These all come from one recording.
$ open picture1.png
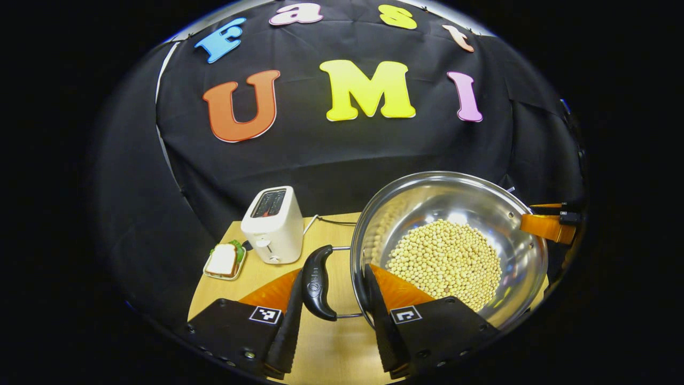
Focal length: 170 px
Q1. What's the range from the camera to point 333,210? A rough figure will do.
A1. 29 inches

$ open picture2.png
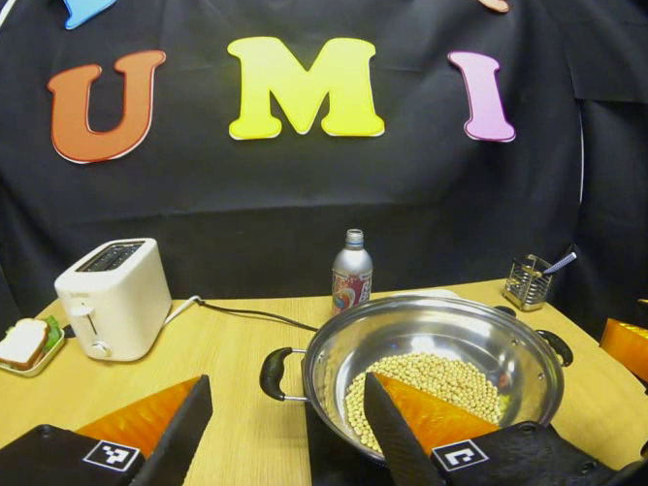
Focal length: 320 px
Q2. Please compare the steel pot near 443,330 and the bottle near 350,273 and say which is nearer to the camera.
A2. the steel pot

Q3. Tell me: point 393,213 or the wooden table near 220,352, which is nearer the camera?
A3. the wooden table near 220,352

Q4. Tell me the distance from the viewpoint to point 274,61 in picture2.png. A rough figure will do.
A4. 23 inches

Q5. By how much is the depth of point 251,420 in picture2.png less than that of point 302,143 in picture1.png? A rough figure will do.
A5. 11 inches

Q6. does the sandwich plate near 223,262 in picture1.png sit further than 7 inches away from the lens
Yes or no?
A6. yes

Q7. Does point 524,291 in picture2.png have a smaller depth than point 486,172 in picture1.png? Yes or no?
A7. yes

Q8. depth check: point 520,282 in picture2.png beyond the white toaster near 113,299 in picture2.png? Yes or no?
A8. yes

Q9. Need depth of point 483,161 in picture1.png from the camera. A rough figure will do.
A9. 25 inches

